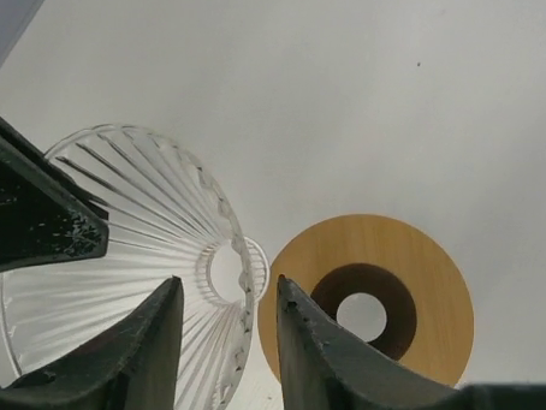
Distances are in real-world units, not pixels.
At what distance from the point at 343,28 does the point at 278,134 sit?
12.3cm

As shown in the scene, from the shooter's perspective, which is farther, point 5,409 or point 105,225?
point 105,225

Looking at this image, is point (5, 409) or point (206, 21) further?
point (206, 21)

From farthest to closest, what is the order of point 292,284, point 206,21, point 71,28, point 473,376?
point 71,28 → point 206,21 → point 473,376 → point 292,284

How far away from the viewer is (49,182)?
0.467 feet

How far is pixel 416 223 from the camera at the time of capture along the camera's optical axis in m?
0.415

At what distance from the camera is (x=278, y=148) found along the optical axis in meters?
0.457

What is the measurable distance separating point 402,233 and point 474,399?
0.246m

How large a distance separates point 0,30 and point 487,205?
62.1 cm

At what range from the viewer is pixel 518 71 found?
0.428 metres

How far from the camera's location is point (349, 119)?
0.449m

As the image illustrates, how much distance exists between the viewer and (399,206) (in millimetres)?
421

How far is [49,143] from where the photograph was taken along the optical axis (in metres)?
0.513

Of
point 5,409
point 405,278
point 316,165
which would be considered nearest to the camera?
point 5,409

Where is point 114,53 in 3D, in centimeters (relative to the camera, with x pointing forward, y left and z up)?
(52.2, 17.7, 17.0)

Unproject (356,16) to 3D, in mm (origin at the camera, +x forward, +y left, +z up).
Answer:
(473, -81, 184)

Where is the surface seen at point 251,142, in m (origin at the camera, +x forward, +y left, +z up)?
(0.464, 0.021, 0.061)

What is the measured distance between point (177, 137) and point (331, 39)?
18.1cm

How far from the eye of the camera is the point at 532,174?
40.6 cm

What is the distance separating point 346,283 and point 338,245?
0.90 inches

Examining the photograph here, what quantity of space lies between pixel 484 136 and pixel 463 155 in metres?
0.024

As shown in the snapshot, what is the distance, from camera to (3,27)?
0.607 m

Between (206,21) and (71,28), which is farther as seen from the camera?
(71,28)
